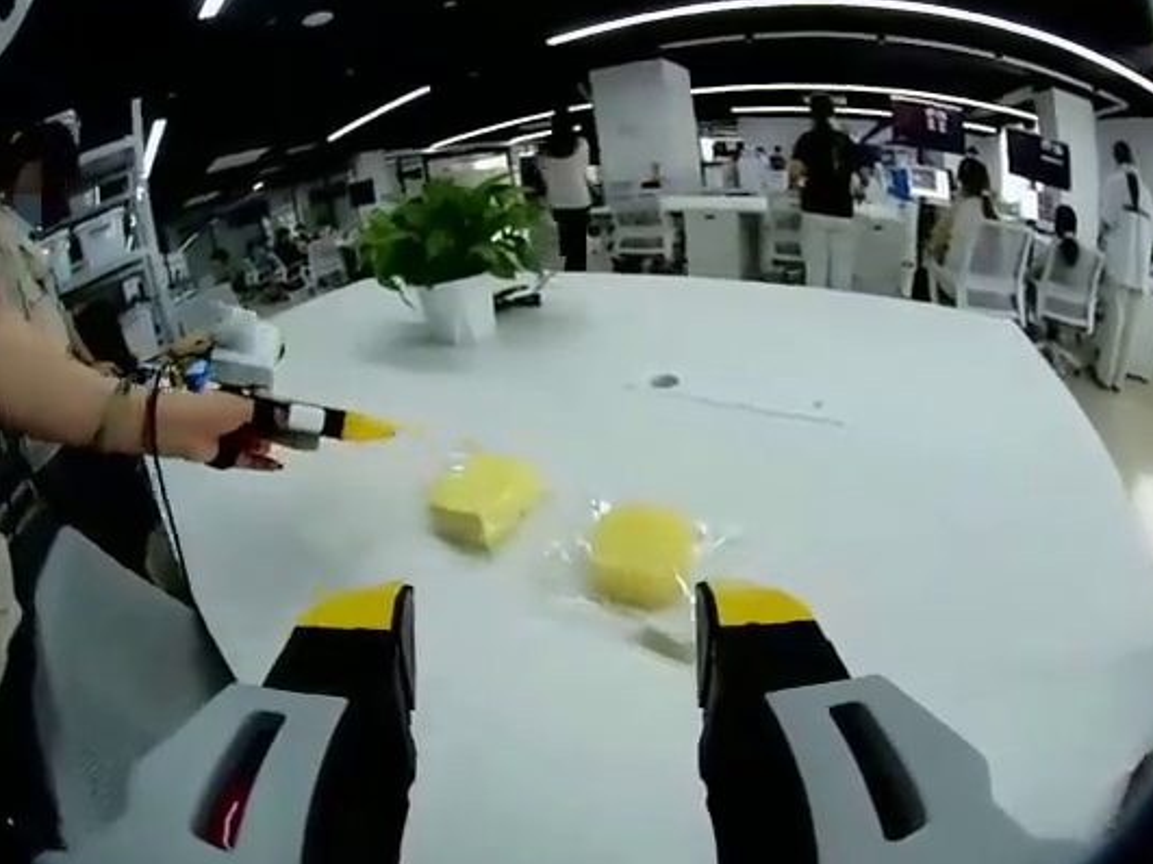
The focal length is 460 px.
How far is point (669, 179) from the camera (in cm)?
506.0
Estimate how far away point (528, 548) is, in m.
0.380
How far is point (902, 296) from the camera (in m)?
2.414
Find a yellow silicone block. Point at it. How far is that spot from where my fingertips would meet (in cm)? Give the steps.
Where the fingertips would meet: at (592, 574), depth ≈ 12.8 cm
Yellow silicone block: at (480, 498), depth ≈ 38.8 cm
Forward = object depth - fingertip depth = 38.8 - 12.8 = 26.0 cm
Right of the fingertips ≈ -7.5 cm
Down from the fingertips ≈ 4.1 cm
Total distance = √(forward² + right² + down²) = √(26.0² + (-7.5)² + 4.1²) = 27.4 cm
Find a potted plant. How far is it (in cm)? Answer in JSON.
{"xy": [457, 233], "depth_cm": 77.7}
